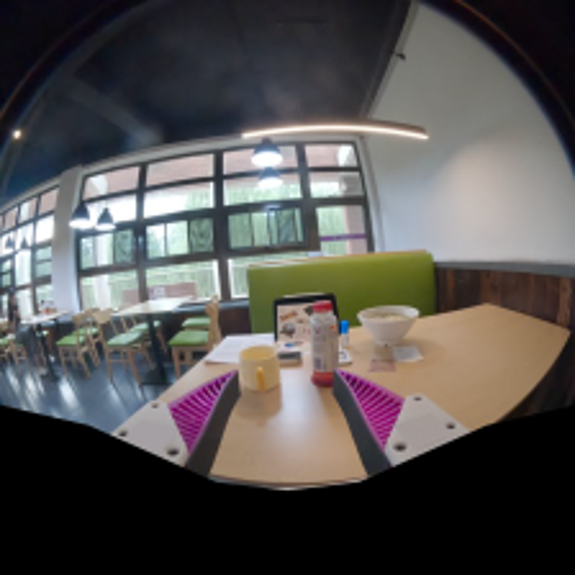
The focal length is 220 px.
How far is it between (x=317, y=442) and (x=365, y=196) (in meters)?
3.14

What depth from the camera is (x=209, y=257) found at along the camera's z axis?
9.777ft

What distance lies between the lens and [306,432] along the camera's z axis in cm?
33.1

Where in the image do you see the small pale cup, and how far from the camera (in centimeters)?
(260, 368), 50.2 centimeters

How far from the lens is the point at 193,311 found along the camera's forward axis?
2628 millimetres

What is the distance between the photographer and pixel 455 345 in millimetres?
543

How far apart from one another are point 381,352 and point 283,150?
3121 millimetres

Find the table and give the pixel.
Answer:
(489, 355)

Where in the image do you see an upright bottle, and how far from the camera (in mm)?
(324,342), 489 mm

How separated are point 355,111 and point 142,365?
14.379 feet

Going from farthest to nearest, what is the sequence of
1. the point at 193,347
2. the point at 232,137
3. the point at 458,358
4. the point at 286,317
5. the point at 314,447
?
the point at 232,137 > the point at 193,347 > the point at 286,317 > the point at 458,358 > the point at 314,447

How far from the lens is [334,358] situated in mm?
495

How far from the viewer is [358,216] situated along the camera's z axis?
293.7 centimetres

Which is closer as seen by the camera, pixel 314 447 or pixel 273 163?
pixel 314 447

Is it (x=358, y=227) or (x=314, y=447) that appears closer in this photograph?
(x=314, y=447)

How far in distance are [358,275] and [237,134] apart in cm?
260.5

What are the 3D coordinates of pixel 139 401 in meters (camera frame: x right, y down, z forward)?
(-1.510, 1.170, 1.651)

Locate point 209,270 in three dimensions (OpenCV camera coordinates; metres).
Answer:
(-1.116, -0.216, 3.005)

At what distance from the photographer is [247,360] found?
0.51m

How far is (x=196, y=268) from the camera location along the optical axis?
2988 millimetres

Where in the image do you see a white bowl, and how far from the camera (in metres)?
(388, 327), 0.592 metres
